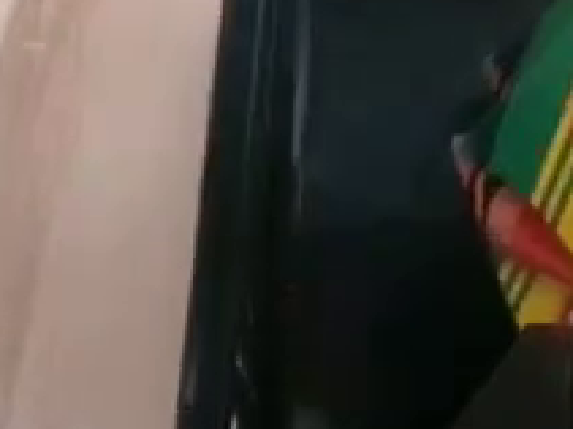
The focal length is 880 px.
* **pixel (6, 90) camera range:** 15.1 centimeters
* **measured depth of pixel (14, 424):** 13.3 centimeters
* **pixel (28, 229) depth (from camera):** 14.3 centimeters
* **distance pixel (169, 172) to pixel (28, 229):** 2.2 centimeters
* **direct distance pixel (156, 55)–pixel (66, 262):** 3.9 centimeters
